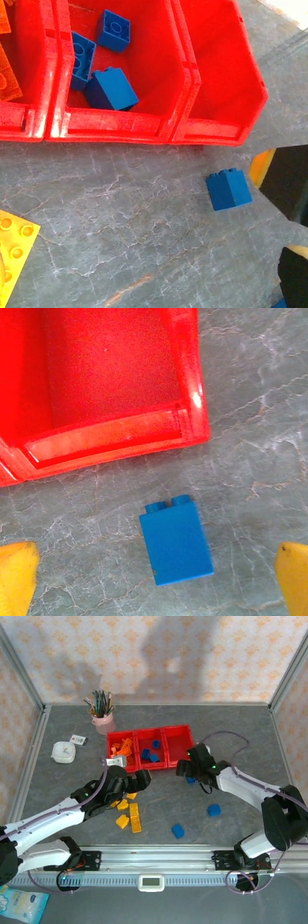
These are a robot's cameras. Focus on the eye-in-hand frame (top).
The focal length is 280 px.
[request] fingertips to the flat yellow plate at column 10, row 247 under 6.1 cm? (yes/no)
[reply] No
